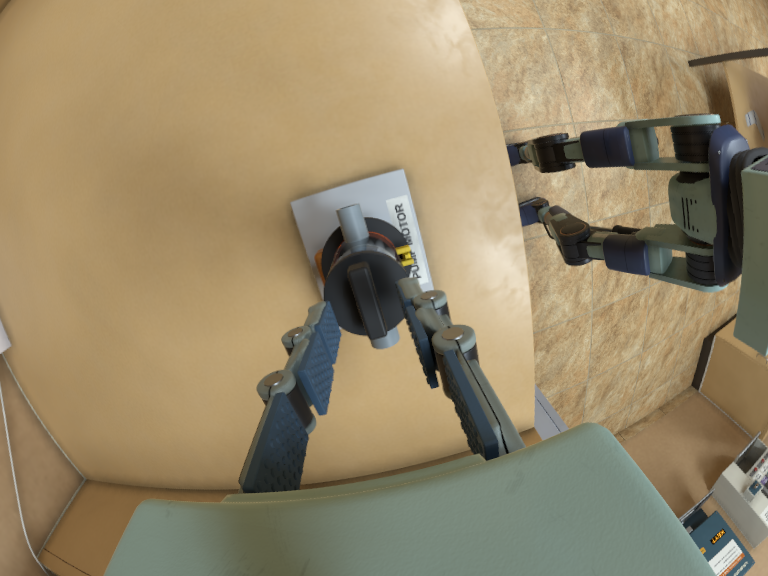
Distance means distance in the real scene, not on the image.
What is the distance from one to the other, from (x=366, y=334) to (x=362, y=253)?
0.186 feet

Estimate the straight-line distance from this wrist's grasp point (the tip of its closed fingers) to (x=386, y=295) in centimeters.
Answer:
4.3

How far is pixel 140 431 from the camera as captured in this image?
0.412 m

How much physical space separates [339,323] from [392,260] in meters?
0.056

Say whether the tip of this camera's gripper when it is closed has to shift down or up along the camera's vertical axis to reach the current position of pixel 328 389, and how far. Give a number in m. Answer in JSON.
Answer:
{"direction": "down", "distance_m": 0.026}

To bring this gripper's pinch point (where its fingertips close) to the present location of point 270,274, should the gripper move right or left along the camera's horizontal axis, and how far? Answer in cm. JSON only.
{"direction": "left", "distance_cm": 11.8}

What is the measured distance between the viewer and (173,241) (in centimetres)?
31.8

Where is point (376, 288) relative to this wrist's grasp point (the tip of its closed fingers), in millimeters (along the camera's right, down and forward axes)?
(4, -19, 37)

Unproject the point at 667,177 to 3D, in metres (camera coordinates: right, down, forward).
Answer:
(1.532, -0.597, 1.157)

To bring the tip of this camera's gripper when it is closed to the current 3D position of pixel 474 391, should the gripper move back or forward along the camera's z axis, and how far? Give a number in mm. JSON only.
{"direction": "back", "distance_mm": 88}

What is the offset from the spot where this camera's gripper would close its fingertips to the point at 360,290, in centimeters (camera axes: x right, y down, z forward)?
(-0.5, -1.8, 1.9)

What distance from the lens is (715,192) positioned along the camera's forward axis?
29.0cm

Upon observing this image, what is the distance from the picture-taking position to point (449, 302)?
0.363 meters

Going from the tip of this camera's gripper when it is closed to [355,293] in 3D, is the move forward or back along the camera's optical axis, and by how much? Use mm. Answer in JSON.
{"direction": "forward", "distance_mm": 20}

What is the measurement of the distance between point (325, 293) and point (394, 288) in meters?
0.045

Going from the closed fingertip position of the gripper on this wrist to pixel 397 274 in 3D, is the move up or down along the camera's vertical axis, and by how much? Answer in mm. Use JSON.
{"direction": "up", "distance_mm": 28}

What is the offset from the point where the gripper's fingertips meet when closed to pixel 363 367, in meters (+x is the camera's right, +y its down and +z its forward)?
(-0.017, 0.079, 0.216)

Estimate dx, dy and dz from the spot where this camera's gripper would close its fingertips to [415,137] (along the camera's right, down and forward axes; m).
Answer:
(0.041, -0.175, 0.133)

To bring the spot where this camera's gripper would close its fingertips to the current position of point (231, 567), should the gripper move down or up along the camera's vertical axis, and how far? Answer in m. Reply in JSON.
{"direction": "down", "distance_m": 0.021}

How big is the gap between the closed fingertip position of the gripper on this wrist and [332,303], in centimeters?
4.7
